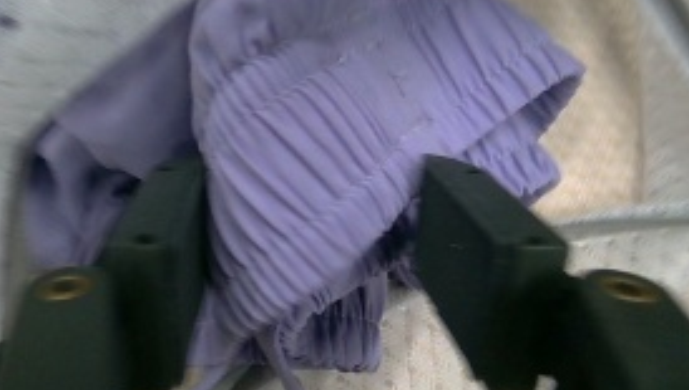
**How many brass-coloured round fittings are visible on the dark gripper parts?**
Two brass-coloured round fittings are visible.

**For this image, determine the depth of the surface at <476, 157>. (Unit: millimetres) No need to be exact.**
104 millimeters

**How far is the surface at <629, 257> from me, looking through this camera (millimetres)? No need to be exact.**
170 millimeters

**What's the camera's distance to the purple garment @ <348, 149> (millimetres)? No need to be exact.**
88 millimeters

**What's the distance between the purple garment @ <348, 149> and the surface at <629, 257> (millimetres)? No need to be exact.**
118 millimeters

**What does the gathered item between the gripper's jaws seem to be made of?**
Woven fabric

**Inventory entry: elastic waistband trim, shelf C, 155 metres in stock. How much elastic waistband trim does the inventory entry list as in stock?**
The entry lists 155 metres in stock.

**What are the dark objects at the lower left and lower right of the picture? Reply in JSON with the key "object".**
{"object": "gripper fingers"}

